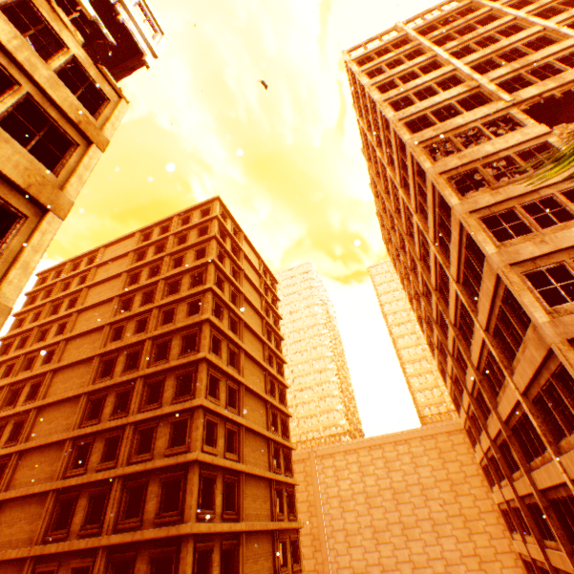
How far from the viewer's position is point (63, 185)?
7071 mm

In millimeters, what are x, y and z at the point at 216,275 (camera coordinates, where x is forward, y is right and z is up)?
(25891, -6008, 974)

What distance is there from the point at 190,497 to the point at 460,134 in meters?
23.2

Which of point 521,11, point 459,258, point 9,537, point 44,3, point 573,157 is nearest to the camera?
point 573,157

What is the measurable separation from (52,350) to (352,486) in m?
44.2

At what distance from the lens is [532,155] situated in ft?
58.9

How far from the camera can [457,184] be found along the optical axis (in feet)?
50.3

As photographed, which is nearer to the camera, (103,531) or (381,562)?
(103,531)

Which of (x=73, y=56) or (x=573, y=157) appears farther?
(x=73, y=56)

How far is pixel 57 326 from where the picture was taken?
2949 centimetres

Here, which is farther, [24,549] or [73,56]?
[24,549]

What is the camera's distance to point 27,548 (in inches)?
671

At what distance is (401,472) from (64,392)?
147ft

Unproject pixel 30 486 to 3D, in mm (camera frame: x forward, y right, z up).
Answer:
(19919, -16697, -12958)

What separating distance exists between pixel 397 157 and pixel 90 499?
28.1 metres

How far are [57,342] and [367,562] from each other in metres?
47.0

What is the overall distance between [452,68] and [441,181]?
10.9 meters

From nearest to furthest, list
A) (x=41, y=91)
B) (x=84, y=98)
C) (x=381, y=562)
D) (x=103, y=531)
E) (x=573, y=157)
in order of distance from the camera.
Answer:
(x=573, y=157) < (x=41, y=91) < (x=84, y=98) < (x=103, y=531) < (x=381, y=562)

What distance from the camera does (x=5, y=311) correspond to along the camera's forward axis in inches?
199

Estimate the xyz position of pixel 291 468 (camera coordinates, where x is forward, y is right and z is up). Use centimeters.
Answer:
(2832, 42, -1676)

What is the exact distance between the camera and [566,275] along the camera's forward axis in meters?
12.1

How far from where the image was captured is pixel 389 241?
3862cm

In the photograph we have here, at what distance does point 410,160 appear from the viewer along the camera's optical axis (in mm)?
17226
